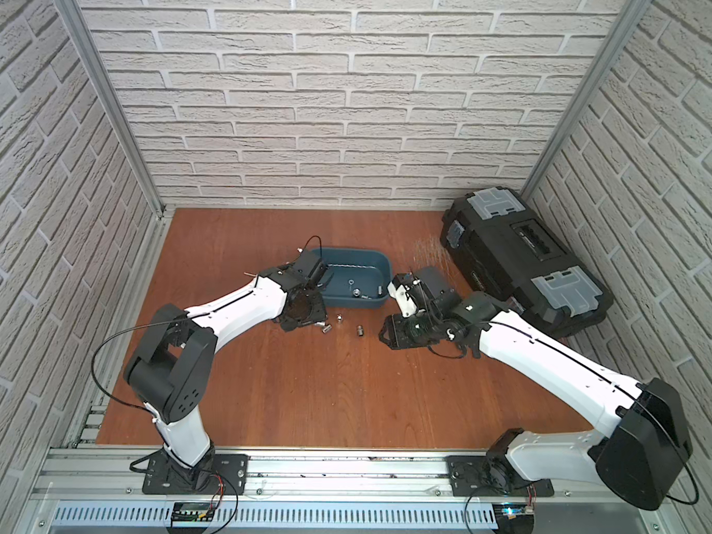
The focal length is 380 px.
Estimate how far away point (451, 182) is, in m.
1.19
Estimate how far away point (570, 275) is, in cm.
85.7
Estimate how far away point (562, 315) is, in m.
0.80
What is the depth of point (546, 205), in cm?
111.8
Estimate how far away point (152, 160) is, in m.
1.13
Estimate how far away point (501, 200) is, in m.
1.01
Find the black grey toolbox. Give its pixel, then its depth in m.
(498, 245), 0.930 m
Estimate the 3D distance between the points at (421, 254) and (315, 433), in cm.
57.8
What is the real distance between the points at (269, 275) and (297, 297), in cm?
6.3
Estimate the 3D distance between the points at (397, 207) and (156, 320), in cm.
92.8
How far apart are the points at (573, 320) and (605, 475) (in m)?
0.42
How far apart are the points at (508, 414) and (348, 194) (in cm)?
74.7
